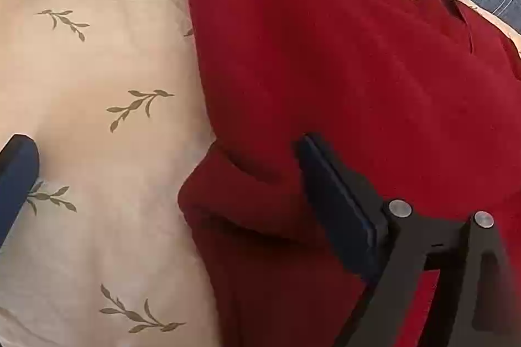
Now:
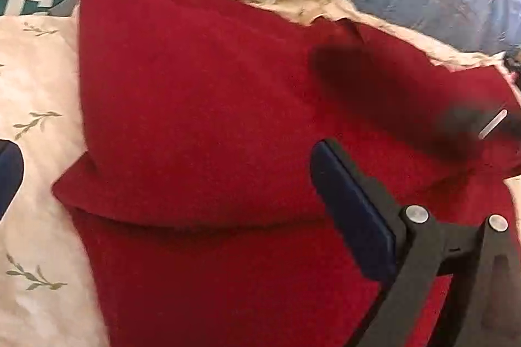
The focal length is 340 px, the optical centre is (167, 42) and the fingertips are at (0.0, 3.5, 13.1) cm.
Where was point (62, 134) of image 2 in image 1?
[174, 121]
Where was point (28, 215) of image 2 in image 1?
[128, 231]
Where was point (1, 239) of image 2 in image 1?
[94, 266]
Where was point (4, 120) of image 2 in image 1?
[93, 101]
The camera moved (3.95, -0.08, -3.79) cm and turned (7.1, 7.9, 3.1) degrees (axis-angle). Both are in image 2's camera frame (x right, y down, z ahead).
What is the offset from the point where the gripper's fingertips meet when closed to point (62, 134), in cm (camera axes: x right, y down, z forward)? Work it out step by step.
Match in image 1: (174, 121)
Lens distortion: too large to triangulate
Depth ≈ 15.6 cm
Right of the camera ≈ -5.1 cm
Down from the camera ≈ 4.5 cm
From the fingertips = (right, down, depth) - fingertips = (-5.1, 4.5, 15.6) - (0.0, 3.5, 13.1) = (-5.1, 1.0, 2.5) cm
Would the fingertips close on that exact spot? no
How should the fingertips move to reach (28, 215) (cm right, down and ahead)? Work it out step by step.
Match in image 1: (128, 231)
Lens distortion: too large to triangulate
Depth ≈ 12.3 cm
Right of the camera ≈ -5.9 cm
Down from the camera ≈ 7.4 cm
From the fingertips = (right, down, depth) - fingertips = (-5.9, 7.4, 12.3) - (0.0, 3.5, 13.1) = (-5.9, 3.9, -0.8) cm
Would the fingertips close on that exact spot? no
